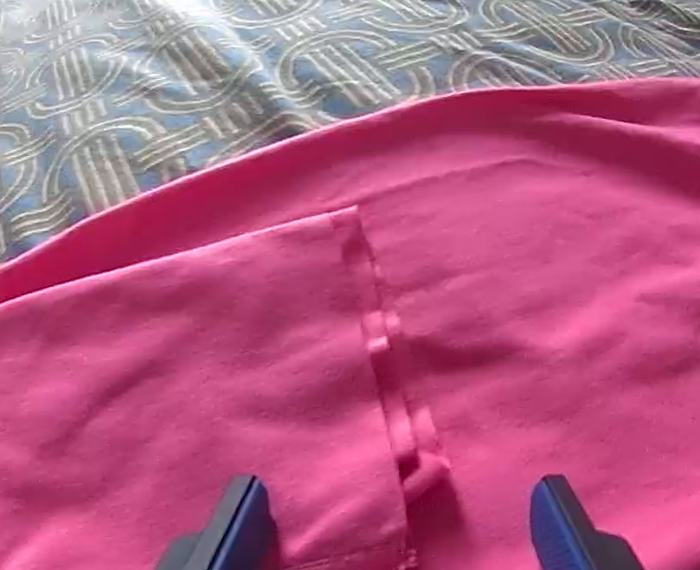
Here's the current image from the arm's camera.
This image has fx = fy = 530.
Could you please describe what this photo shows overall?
A piece of pink fabric, with one part folded over, lies on a blue-grey patterned cloth decorated with pale looping, interlaced bands. The tips of two dark gripper fingers with blue inner faces reach in from the bottom edge.
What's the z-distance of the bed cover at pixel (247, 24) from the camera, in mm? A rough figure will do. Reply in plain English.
About 271 millimetres from the camera.
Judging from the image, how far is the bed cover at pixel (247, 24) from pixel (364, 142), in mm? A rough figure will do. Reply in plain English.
Roughly 140 millimetres in a straight line.
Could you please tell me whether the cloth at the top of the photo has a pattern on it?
Yes, it does.
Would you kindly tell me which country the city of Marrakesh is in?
Marrakesh is in Morocco.
